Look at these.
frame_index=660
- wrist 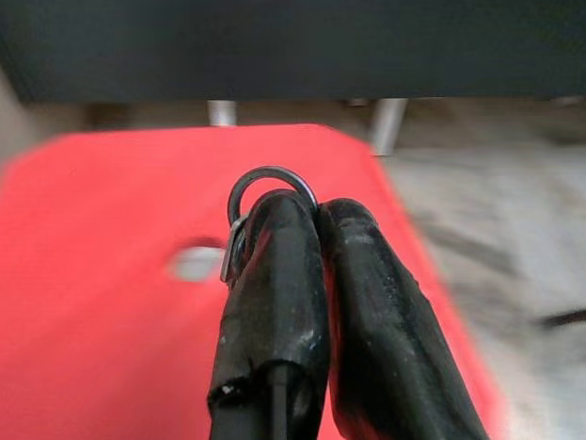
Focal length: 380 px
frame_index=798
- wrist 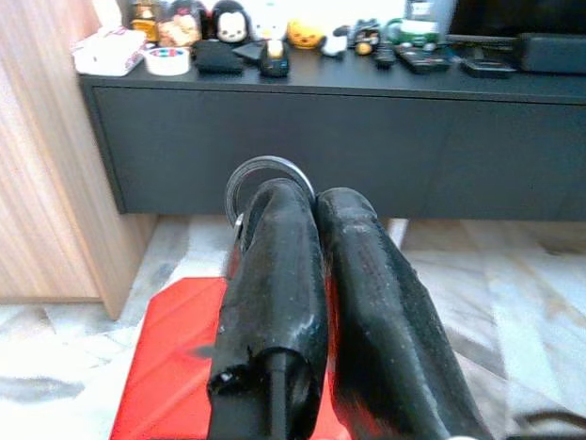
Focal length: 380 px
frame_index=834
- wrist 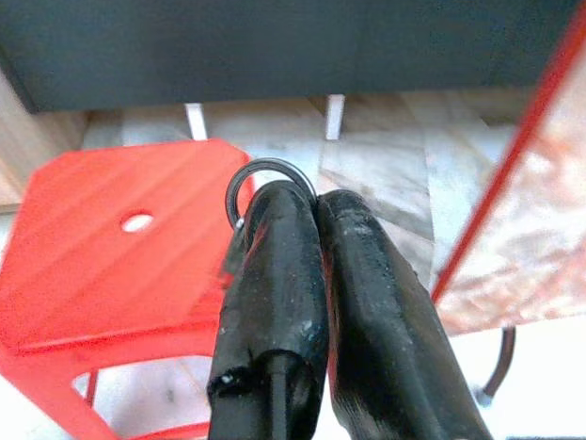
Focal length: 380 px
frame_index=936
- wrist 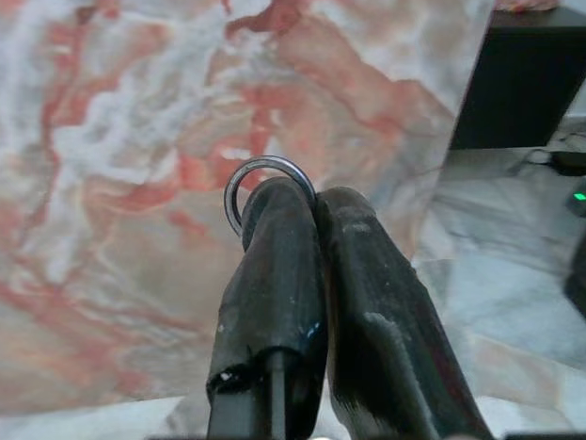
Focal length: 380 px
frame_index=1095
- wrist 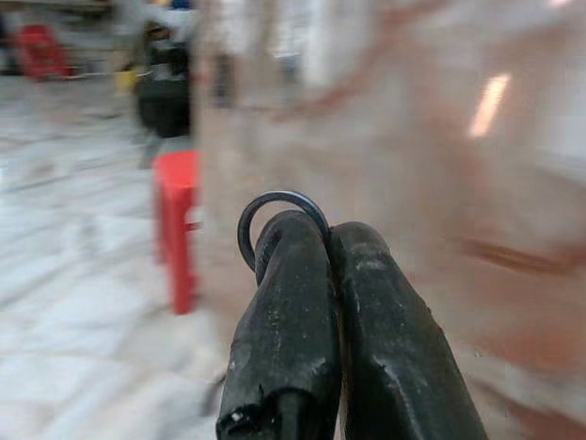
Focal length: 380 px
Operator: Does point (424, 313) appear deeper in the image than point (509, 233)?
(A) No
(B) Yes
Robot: A
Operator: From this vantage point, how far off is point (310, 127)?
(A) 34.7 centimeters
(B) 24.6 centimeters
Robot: A
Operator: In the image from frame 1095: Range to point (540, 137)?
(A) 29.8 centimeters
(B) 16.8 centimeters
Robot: B
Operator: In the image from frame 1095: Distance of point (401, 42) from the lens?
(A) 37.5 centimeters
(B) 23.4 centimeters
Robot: B
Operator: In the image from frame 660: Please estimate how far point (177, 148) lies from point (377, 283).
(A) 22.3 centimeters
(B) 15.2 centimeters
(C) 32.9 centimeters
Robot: A
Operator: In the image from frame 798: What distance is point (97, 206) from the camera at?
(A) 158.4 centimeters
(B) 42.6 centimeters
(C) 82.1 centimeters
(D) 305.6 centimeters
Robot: C
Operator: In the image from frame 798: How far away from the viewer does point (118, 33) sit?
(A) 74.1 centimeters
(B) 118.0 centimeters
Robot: A
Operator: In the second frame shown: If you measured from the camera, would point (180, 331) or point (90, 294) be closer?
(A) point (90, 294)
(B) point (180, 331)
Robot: B
